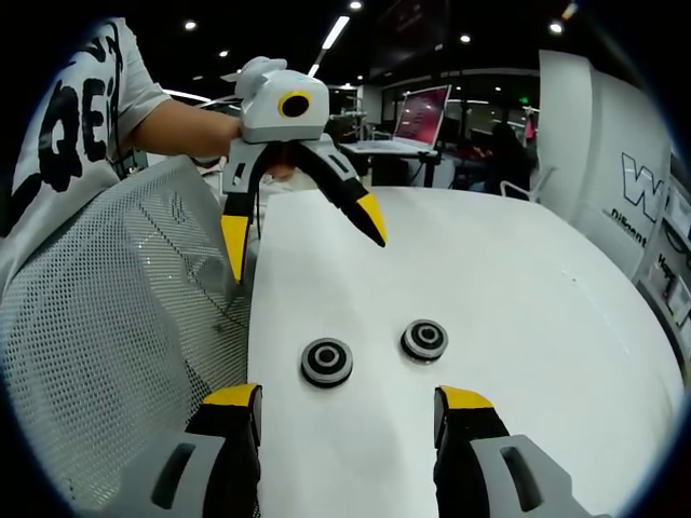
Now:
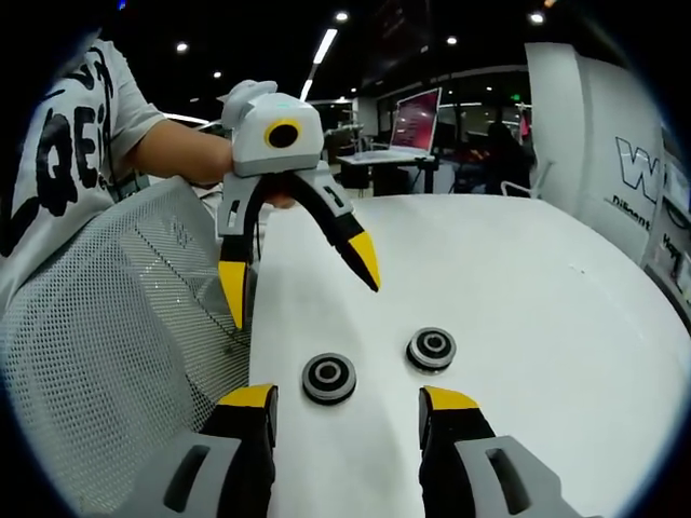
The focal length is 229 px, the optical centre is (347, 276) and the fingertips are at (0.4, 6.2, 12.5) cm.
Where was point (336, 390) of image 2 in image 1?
[333, 374]
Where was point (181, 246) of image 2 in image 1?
[182, 224]
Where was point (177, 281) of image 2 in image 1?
[176, 257]
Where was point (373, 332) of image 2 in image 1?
[370, 320]
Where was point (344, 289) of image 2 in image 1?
[345, 273]
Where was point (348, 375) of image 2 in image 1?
[345, 359]
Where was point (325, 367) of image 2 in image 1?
[324, 351]
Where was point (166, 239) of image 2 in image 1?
[168, 218]
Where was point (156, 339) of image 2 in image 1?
[154, 319]
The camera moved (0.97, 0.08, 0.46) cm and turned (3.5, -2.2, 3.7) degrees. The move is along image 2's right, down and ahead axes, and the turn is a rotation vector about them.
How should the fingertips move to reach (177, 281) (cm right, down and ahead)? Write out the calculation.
In image 1: (176, 257)
Lens distortion: too large to triangulate
Depth ≈ 18.1 cm
Right of the camera ≈ -16.8 cm
Down from the camera ≈ 0.5 cm
From the fingertips = (right, down, depth) − fingertips = (-16.8, 0.5, 18.1) − (0.4, 6.2, 12.5) = (-17.2, -5.7, 5.6) cm
Between the fingers? no
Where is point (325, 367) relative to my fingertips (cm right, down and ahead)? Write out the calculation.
In image 1: (324, 351)
Lens distortion: small
Corrected for the turn = (324, 351) rotated by (-3.5, 2.2, -3.7) degrees = (338, 368)
Shift in x = 338 − 325 = 13 px
Pixels from centre = 338 − 347 = -9 px
Depth = (focal length × move right − pixels from centre × move ahead) / shift = (229 × 0.97 − (-9) × 0.46) / 13 = (222.13 − (-4.14)) / 13 = 226.27 / 13 = 17.4 cm
Right of the camera ≈ -1.8 cm
Down from the camera ≈ 7.4 cm
From the fingertips = (right, down, depth) − fingertips = (-1.8, 7.4, 17.4) − (0.4, 6.2, 12.5) = (-2.2, 1.2, 4.9) cm
Between the fingers? no
